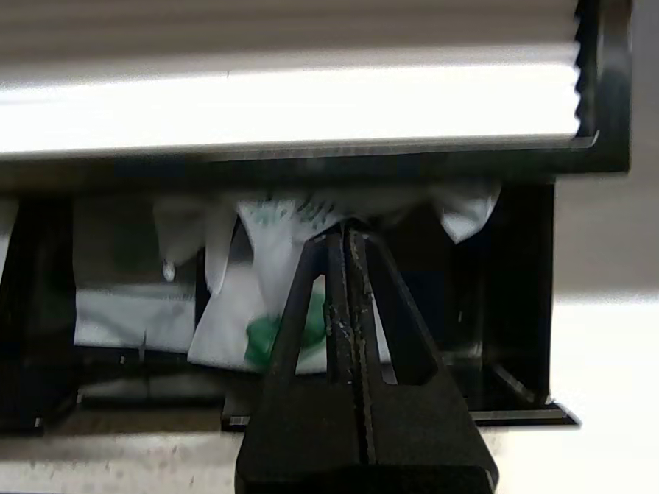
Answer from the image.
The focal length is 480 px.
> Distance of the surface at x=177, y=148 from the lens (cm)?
Somewhere near 9.9 cm.
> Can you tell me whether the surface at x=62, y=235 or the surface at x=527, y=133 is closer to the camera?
Closer: the surface at x=527, y=133
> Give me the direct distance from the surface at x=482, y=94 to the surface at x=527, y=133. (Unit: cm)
About 1.2 cm, straight-line.
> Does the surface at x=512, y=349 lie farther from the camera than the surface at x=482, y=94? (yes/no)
Yes
